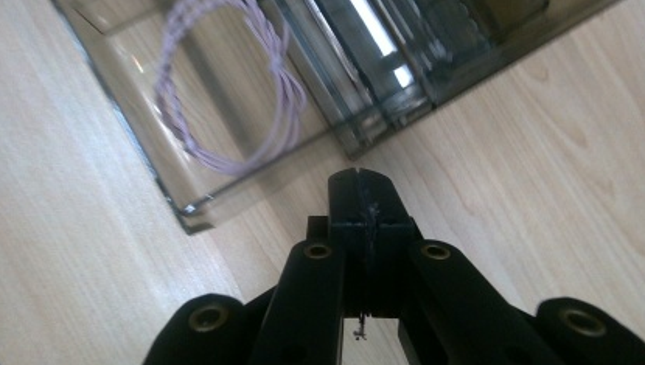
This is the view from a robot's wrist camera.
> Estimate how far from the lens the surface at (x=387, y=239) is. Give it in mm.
81 mm
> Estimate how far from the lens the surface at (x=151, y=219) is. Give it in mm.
180 mm
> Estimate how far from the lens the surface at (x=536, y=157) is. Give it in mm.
215 mm
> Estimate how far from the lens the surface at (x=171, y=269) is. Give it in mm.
180 mm
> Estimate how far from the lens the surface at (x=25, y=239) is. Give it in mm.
171 mm
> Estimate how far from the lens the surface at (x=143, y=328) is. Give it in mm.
175 mm
